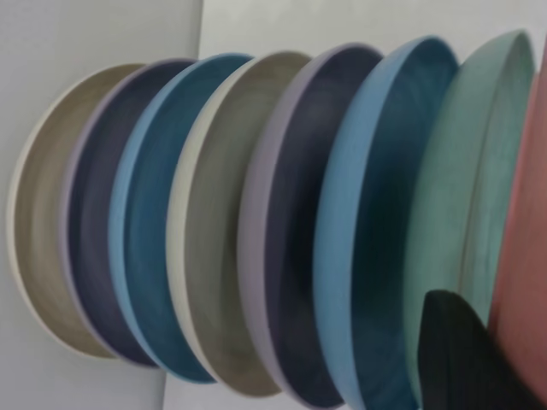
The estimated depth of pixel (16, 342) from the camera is 14 in.
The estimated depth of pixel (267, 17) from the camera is 14 in.
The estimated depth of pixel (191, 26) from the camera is 16 in.
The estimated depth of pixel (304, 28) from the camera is 13 in.
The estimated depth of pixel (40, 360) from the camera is 15 in.
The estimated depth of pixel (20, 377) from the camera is 14 in.
